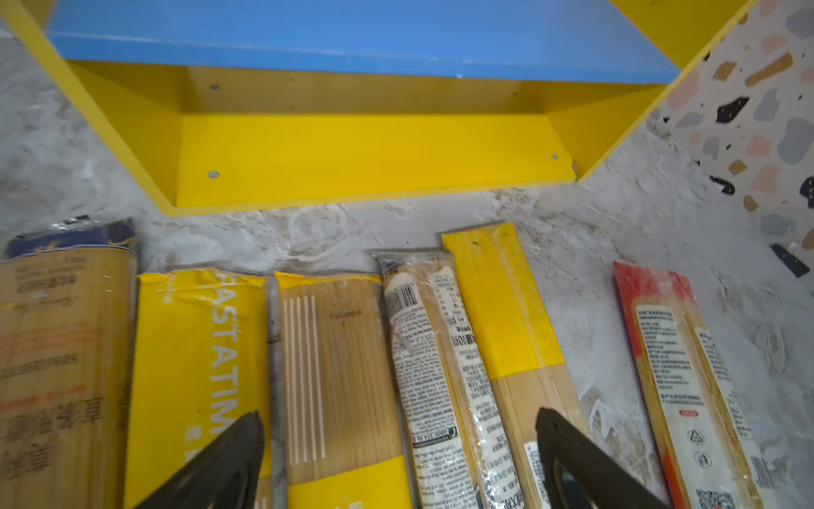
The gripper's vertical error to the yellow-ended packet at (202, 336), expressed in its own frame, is 0.045 meters down.
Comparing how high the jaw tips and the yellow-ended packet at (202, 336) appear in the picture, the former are lower.
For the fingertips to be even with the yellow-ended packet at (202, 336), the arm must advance 0.102 meters.
